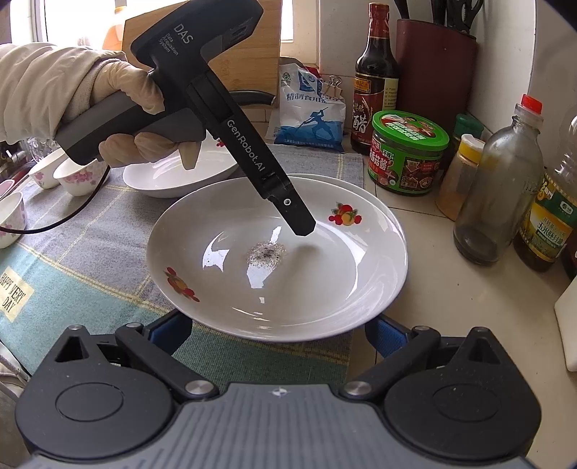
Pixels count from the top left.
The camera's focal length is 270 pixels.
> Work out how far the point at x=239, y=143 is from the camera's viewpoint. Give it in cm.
14.0 cm
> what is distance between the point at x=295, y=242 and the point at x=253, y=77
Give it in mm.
367 mm
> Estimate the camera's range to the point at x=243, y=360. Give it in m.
0.172 m
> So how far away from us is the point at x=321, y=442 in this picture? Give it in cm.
4.1 cm
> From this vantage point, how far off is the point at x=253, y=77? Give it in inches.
15.7 in
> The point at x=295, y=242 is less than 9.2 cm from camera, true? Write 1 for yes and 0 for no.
0
